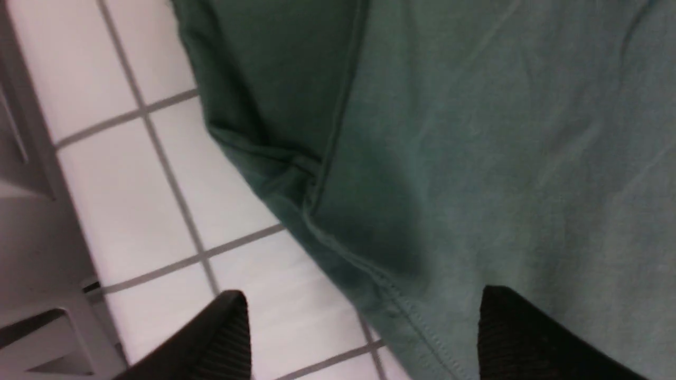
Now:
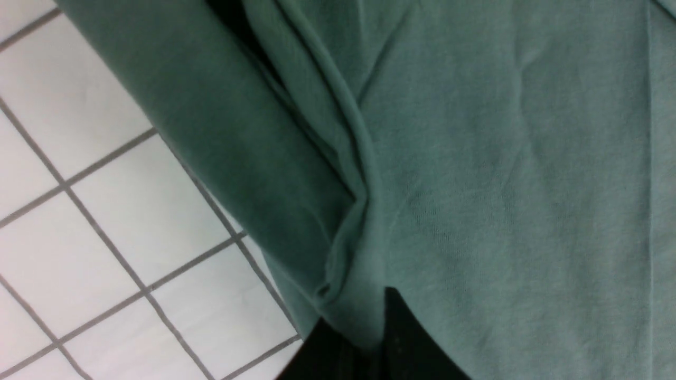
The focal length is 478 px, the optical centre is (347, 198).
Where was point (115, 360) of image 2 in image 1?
[262, 290]
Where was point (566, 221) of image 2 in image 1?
out of view
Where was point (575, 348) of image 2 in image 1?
out of view
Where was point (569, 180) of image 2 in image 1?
out of view
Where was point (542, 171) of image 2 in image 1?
out of view
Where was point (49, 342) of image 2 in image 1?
[194, 253]
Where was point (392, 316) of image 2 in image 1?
on the gripper
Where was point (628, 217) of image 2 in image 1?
out of view
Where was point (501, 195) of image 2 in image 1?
out of view
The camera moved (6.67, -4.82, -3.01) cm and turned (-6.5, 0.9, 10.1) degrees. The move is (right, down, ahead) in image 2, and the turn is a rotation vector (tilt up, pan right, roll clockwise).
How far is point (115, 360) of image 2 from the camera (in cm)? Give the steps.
In image 1: (262, 290)
Lens distortion: small
Without the rotation = (262, 290) rotated by (6.5, -0.9, -10.1) degrees = (268, 249)
Shift in x = 268 - 115 = 153 px
Pixels from centre = 268 - 347 = -79 px
Depth = (focal length * move right - pixels from centre * move ahead) / shift = (478 * 6.67 - (-79) * (-3.01)) / 153 = (3188.26 - 237.79) / 153 = 2950.47 / 153 = 19.3 cm
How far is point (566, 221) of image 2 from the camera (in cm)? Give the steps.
In image 1: out of view, so can't triangulate
Depth by eye ≈ 19.2 cm
